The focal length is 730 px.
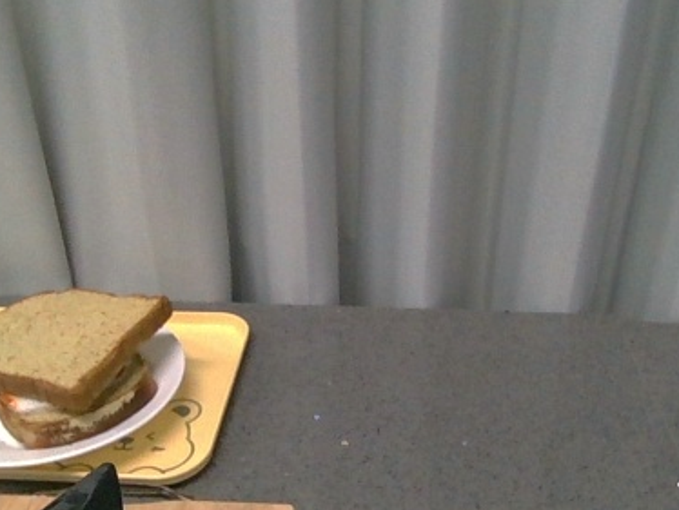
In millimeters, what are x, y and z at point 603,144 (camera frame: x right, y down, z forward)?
(235, -98, 651)

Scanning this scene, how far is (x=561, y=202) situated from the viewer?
0.68 metres

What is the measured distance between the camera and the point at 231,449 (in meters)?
0.53

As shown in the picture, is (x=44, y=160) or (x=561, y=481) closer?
(x=561, y=481)

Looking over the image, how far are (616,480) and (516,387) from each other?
0.12 m

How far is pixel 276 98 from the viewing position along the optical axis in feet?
2.14

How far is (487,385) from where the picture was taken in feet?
1.97

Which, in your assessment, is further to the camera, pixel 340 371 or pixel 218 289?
pixel 218 289

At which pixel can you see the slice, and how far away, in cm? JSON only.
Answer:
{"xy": [64, 342], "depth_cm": 51.7}

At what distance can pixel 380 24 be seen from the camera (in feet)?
2.12

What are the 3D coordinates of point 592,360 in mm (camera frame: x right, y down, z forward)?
(226, 94, 637)

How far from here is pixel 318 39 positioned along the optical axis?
2.073 feet

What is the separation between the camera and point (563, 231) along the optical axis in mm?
690

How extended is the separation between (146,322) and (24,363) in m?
0.09

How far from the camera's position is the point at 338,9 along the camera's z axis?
64.1 cm

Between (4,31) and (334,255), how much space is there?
1.155ft

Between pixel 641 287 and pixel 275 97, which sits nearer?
pixel 275 97

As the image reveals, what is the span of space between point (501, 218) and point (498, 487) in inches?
11.99
